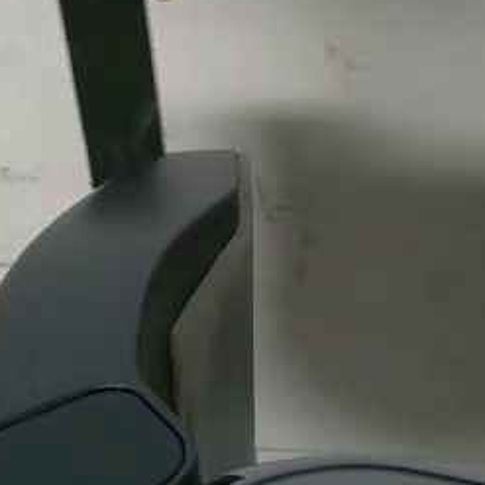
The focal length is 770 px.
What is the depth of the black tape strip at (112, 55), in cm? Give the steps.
Real size ≈ 1.9 cm
Endpoints: (70, 61), (150, 51)
Size in the image = √((150 - 70)² + (61 - 51)²) = 81 px
Depth = focal length × real size / size in the image = 770 × 1.9 / 81 = 18.1 cm
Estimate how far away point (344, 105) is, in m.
0.178
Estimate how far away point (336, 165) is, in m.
0.187
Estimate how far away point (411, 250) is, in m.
0.196
